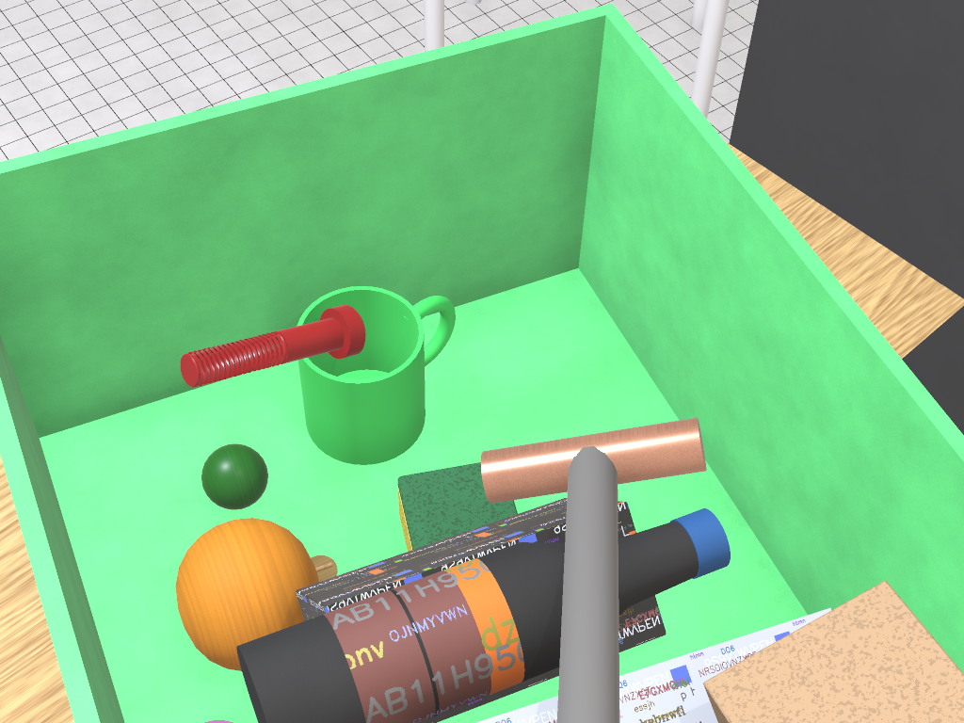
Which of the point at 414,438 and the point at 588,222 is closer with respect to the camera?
the point at 414,438

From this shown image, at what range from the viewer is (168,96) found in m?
2.19

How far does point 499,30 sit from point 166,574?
1.64 metres

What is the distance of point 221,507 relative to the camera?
859 millimetres

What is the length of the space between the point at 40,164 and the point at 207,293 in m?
0.15

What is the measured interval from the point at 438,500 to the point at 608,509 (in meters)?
0.19

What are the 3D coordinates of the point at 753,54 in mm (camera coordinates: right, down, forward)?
(244, -276, 1260)

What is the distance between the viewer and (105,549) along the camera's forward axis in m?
0.84

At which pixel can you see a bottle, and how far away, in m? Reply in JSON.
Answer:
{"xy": [455, 631], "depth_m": 0.613}

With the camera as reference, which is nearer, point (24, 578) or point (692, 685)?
point (692, 685)

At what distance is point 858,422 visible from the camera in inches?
27.56

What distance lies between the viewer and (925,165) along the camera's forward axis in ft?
3.74

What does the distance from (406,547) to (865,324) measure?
1.028ft

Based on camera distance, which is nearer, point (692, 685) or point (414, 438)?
point (692, 685)

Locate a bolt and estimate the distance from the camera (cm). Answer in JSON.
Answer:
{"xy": [278, 347], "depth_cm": 80.4}

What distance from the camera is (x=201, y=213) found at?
0.81 metres

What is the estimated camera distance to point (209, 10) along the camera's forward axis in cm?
233.0

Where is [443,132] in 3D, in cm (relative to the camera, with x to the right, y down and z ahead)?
(-2.3, -13.8, 84.1)

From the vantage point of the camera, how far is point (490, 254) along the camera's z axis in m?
0.94
